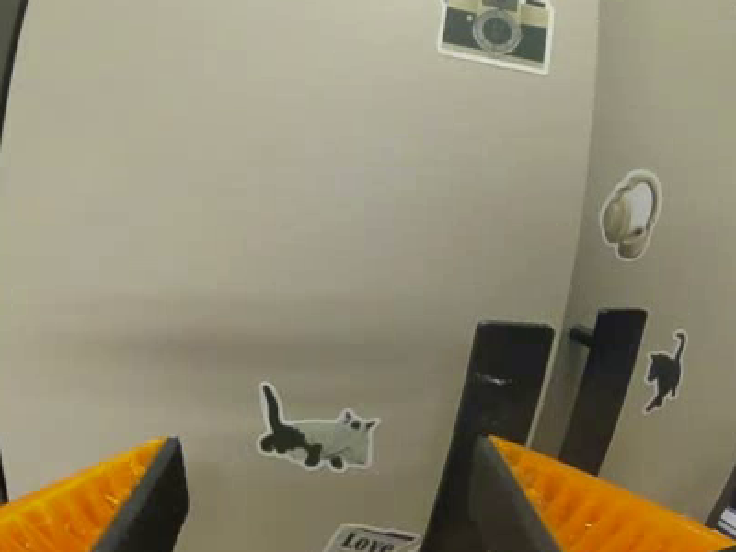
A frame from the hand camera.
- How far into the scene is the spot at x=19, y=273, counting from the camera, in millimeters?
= 210
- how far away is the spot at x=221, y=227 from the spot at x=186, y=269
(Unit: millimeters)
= 23
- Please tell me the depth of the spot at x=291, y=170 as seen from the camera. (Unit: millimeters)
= 210
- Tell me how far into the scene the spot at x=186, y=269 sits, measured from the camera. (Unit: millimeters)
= 214
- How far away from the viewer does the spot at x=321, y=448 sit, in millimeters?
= 235
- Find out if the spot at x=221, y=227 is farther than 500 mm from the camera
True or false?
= False
